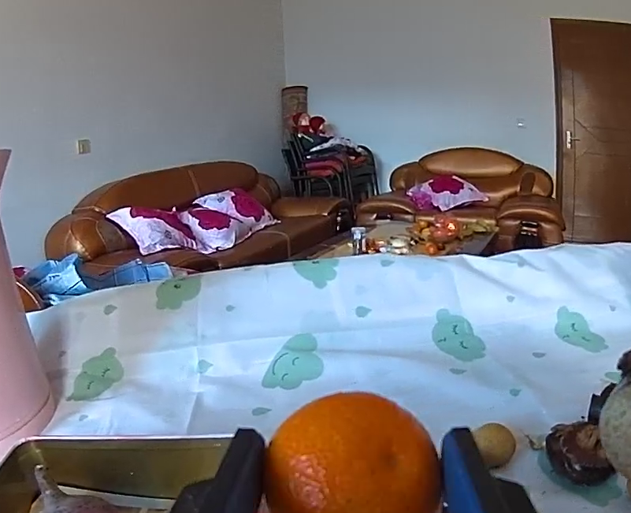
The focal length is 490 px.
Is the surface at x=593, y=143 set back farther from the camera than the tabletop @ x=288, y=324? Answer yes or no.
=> yes
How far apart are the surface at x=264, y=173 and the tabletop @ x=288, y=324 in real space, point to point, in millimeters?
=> 3994 mm
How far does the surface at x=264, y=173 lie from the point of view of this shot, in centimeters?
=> 430.3 cm
